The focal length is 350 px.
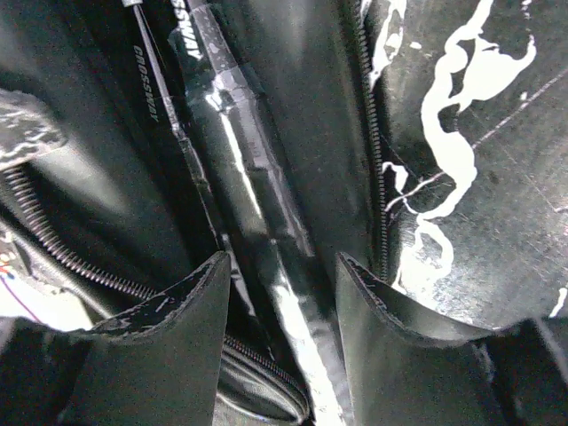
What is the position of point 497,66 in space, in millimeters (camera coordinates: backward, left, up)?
(-102, -62, 45)

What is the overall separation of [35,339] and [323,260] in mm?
133

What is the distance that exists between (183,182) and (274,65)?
66mm

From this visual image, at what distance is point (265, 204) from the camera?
14.2cm

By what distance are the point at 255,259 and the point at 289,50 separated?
88mm

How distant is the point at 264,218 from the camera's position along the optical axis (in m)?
0.145

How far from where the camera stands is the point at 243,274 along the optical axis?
0.549 feet

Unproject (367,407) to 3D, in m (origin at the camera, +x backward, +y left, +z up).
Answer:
(-0.089, -0.021, -0.049)

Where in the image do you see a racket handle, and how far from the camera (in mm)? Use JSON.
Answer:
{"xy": [253, 190], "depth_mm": 140}

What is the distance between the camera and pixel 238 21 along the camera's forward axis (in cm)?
12.5

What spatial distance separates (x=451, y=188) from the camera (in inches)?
4.98

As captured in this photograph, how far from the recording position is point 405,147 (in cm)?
12.7

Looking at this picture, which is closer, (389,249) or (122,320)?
(122,320)

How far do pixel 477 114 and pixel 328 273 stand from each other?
0.301ft

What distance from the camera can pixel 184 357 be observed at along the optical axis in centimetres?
8.0

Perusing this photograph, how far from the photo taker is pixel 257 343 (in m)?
0.189

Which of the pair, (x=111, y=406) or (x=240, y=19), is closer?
(x=111, y=406)

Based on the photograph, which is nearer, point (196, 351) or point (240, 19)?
point (196, 351)
